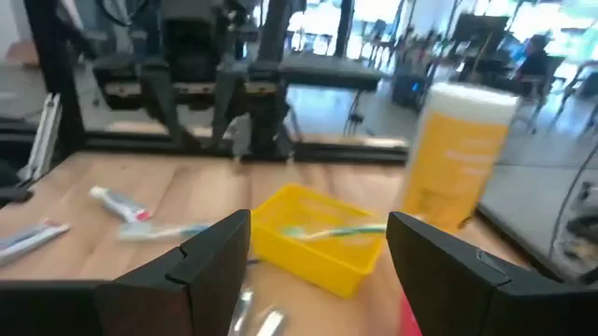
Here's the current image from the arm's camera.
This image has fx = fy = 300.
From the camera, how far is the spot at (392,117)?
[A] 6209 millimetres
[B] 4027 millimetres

[B]

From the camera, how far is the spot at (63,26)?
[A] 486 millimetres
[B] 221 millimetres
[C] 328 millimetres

[A]

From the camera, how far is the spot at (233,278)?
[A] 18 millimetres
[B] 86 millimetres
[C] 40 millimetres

[B]

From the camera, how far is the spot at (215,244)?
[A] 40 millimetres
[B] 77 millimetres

[B]

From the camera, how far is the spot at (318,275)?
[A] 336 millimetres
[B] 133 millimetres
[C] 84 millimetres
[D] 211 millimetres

[A]

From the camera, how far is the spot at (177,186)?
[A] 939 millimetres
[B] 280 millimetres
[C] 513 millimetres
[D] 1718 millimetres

[C]

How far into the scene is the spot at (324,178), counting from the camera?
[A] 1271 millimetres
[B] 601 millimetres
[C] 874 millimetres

[B]

